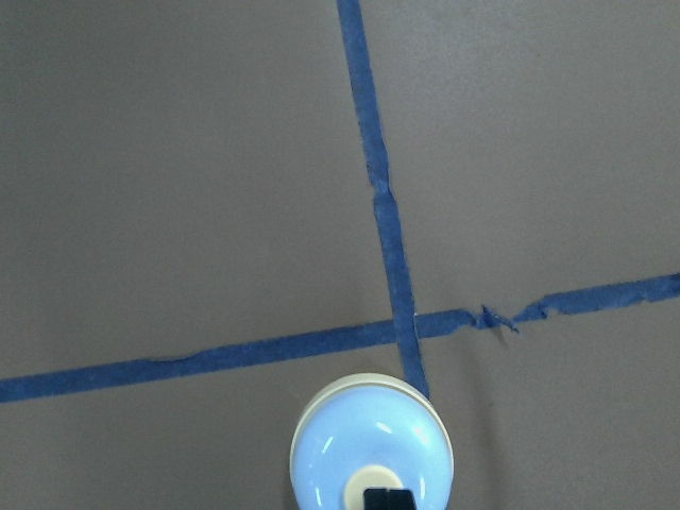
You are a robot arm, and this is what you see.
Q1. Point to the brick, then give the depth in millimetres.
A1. I don't see any brick in this image.

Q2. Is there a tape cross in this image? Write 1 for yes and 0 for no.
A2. 1

